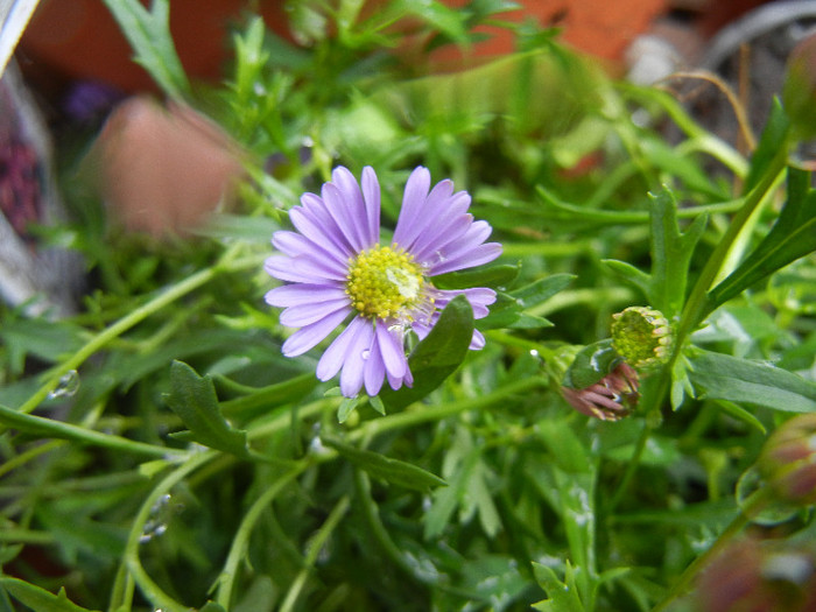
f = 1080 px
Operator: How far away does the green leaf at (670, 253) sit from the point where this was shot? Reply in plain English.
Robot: Roughly 0.114 meters.
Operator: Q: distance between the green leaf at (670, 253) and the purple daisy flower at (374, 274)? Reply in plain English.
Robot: approx 0.032 meters
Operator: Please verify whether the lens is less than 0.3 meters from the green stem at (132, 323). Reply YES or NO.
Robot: YES
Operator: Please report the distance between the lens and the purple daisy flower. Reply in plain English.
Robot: I'd estimate 0.119 meters.
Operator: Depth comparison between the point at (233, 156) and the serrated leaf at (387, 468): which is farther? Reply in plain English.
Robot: It would be the point at (233, 156).
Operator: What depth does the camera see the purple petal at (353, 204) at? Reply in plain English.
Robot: It's roughly 0.113 meters from the lens.
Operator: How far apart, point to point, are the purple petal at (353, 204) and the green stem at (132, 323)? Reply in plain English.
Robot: Approximately 0.033 meters.
